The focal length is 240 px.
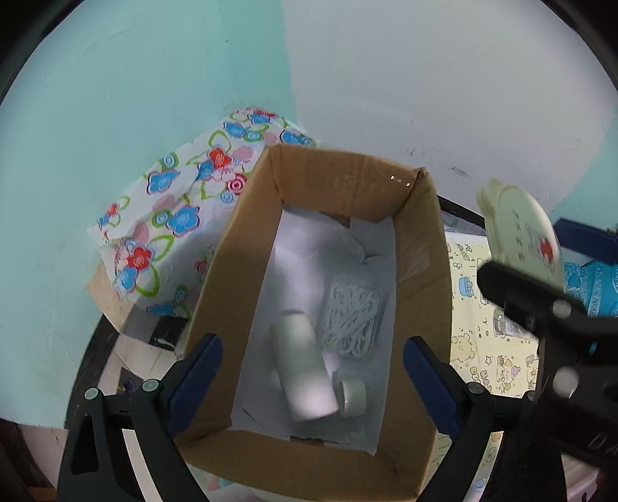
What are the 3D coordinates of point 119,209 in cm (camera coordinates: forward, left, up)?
(39.1, 42.2, 12.2)

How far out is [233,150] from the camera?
0.490 metres

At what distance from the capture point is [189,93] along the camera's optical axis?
0.403 metres

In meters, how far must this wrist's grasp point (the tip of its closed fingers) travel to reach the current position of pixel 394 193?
0.141

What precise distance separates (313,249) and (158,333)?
0.416 metres

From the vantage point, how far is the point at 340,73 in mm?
392

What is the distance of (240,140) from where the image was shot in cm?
50.5

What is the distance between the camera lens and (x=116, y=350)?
52.4 centimetres

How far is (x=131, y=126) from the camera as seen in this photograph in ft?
1.108

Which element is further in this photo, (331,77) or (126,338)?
(126,338)

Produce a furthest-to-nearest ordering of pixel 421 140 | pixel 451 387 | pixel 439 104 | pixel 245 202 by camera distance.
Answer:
pixel 421 140, pixel 439 104, pixel 245 202, pixel 451 387

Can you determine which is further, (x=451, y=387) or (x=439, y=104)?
(x=439, y=104)

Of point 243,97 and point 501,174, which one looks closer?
point 501,174

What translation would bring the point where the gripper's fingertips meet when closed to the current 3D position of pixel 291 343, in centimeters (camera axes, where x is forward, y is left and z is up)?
(9.2, 1.8, -4.1)

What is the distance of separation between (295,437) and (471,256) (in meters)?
0.358

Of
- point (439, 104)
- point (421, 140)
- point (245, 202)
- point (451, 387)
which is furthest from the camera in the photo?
point (421, 140)

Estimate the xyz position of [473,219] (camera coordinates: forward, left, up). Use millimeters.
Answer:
(545, -458, 127)

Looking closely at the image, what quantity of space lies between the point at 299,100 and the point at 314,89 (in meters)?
0.057

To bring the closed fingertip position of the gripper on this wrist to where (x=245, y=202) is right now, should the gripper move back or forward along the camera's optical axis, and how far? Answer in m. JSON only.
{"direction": "forward", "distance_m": 0.038}

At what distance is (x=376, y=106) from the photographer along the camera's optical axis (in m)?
0.433

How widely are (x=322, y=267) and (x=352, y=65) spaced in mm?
440

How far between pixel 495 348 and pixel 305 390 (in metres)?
0.279

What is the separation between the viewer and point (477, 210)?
0.514 meters

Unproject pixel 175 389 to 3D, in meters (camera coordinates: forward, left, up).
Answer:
(0.065, 0.047, -0.044)

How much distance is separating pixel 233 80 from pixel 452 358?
0.775 meters

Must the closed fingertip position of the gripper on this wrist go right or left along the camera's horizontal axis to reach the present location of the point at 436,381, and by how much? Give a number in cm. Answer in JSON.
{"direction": "right", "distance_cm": 4.9}

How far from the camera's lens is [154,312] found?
40.0 cm
